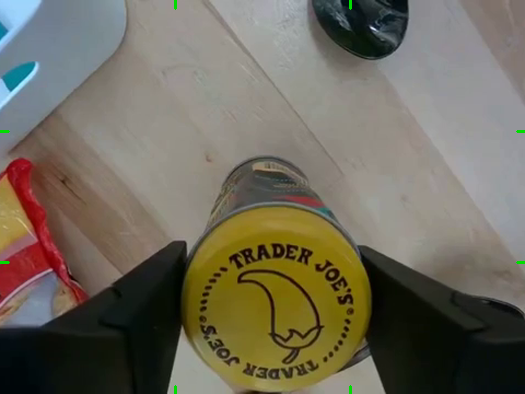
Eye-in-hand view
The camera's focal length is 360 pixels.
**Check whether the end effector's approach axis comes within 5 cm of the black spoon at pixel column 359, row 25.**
no

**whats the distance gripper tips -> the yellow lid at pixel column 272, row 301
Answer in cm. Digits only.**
2.6

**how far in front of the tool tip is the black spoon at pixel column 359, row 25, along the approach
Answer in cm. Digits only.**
6.6

